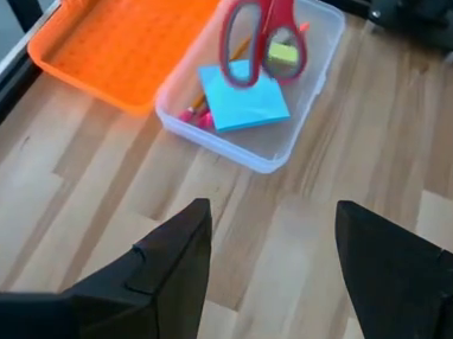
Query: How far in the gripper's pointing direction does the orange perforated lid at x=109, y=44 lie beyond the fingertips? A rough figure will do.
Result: That'd be 33 centimetres.
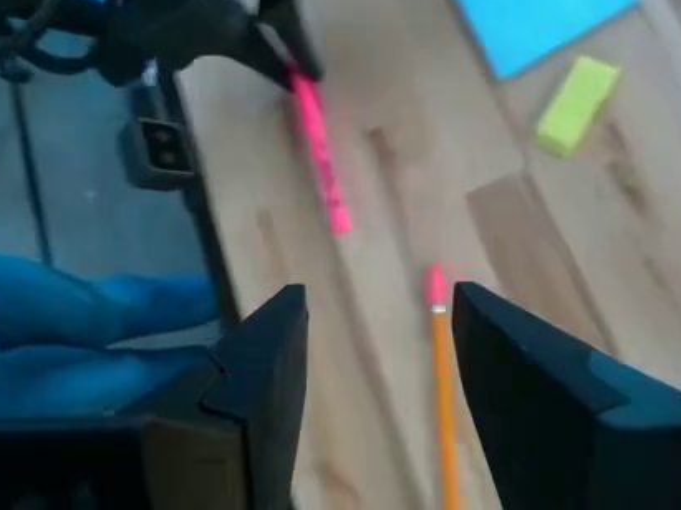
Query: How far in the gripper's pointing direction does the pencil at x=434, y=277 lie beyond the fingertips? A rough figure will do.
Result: That'd be 19 centimetres.
